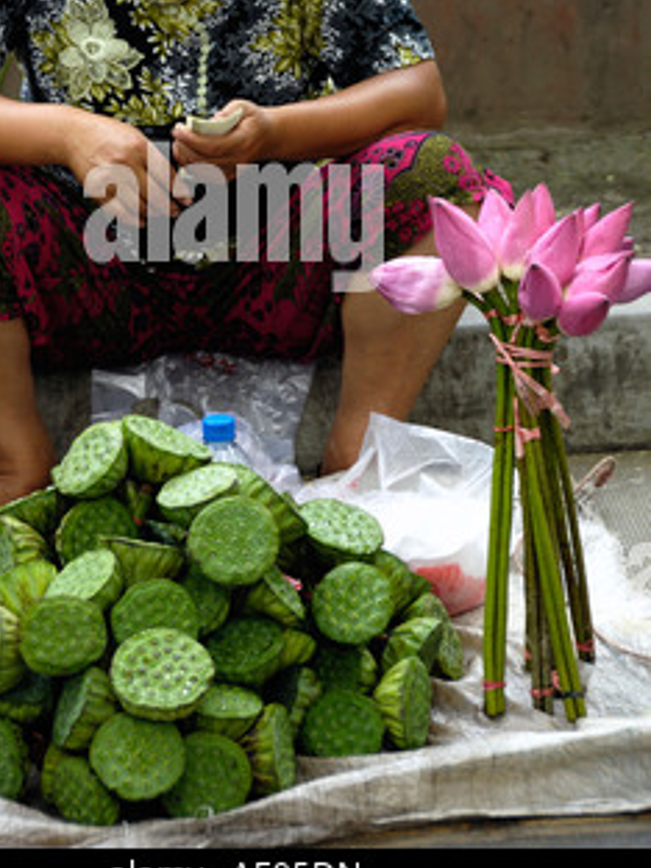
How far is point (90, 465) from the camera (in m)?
2.17
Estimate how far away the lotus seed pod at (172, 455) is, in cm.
221.7
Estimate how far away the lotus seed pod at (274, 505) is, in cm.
218.8
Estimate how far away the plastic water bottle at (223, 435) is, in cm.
252.3
